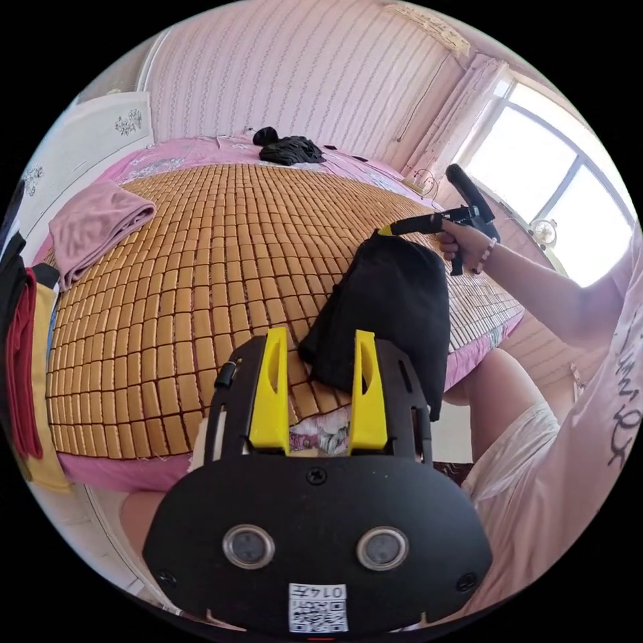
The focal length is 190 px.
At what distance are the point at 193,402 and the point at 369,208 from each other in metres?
0.756

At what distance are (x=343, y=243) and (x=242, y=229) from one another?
0.756 feet

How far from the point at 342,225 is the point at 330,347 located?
38.5cm

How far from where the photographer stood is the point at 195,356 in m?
0.201

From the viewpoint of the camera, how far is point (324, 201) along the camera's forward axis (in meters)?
0.527

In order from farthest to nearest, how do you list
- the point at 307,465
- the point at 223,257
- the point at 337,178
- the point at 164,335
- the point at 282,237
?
the point at 337,178 → the point at 282,237 → the point at 223,257 → the point at 164,335 → the point at 307,465

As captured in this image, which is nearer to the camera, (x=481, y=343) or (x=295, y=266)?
(x=295, y=266)

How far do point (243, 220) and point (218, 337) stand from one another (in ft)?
0.955

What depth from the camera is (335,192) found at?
1.974ft

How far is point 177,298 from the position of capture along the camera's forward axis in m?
0.224

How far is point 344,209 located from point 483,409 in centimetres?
69.4

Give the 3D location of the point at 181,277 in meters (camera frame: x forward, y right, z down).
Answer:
(0.242, -0.225, -0.080)

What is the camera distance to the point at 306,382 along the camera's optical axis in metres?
0.229

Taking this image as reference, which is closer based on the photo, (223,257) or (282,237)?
(223,257)

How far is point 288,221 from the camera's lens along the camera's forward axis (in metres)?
0.404

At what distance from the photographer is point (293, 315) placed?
27.4 cm

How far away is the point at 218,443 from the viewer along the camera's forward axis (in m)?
0.057

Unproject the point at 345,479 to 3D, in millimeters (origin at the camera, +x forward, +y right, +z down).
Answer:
(45, 6, 45)

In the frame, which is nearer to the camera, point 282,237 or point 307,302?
point 307,302

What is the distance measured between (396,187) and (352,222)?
100.3 cm

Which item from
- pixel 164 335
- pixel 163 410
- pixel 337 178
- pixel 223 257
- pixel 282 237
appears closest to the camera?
pixel 163 410

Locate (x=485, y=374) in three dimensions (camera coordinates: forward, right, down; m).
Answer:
(0.395, 0.444, 0.127)

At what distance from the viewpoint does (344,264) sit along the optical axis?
1.226 ft
